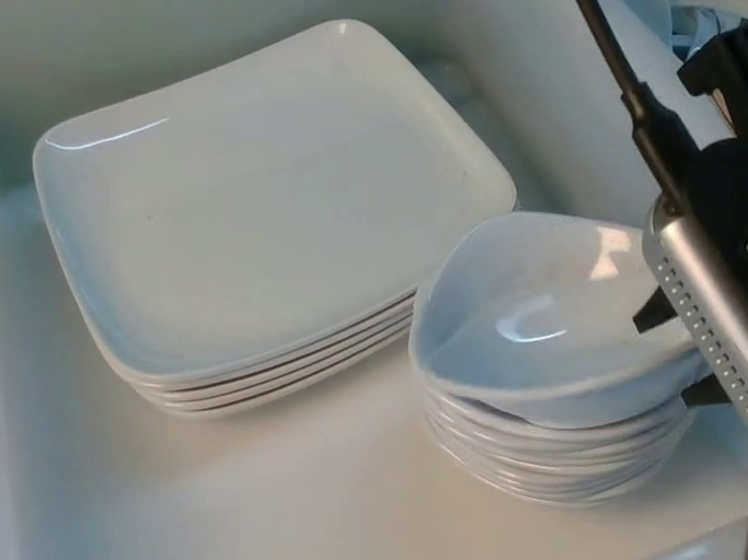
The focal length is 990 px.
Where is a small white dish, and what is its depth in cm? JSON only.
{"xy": [261, 195], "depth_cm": 57.6}
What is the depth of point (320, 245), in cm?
54.7
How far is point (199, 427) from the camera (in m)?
0.519
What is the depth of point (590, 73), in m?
0.512
